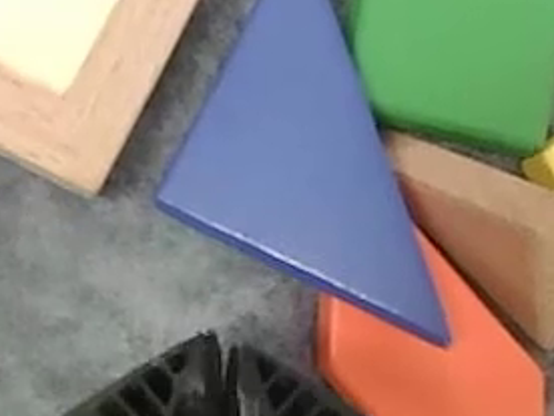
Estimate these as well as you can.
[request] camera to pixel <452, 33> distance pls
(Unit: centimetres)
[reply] 14.7 cm.
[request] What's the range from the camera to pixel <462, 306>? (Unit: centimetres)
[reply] 14.0 cm.
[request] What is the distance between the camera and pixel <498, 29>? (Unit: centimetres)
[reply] 14.9 cm.
